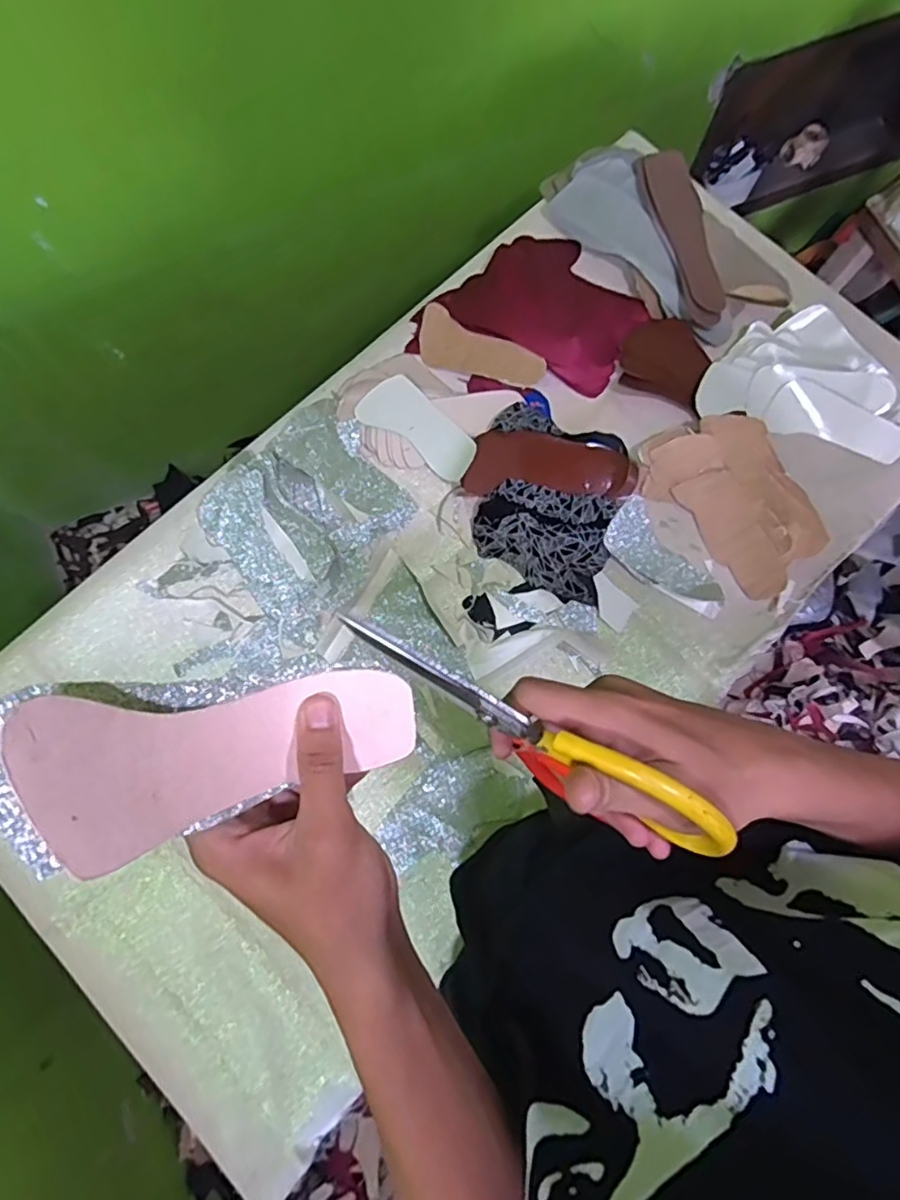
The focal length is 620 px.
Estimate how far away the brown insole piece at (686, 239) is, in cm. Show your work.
Opposite edges: (656, 153), (713, 327)
Actual size ≈ 24.1 cm
Size in pixels = sqrt((713 - 656)^2 + (327 - 153)^2) = 183 px
Distance from the camera = focal length * actual size / size in pixels = 620 * 24.1 / 183 = 81.7 cm
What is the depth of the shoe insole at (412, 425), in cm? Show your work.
Opposite edges: (369, 391), (472, 462)
Actual size ≈ 15.1 cm
Size in pixels = sqrt((472 - 369)^2 + (462 - 391)^2) = 125 px
Distance from the camera = focal length * actual size / size in pixels = 620 * 15.1 / 125 = 74.9 cm
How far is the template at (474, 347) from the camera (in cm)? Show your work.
Opposite edges: (421, 317), (541, 380)
Actual size ≈ 17.2 cm
Size in pixels = sqrt((541 - 421)^2 + (380 - 317)^2) = 136 px
Distance from the camera = focal length * actual size / size in pixels = 620 * 17.2 / 136 = 78.4 cm
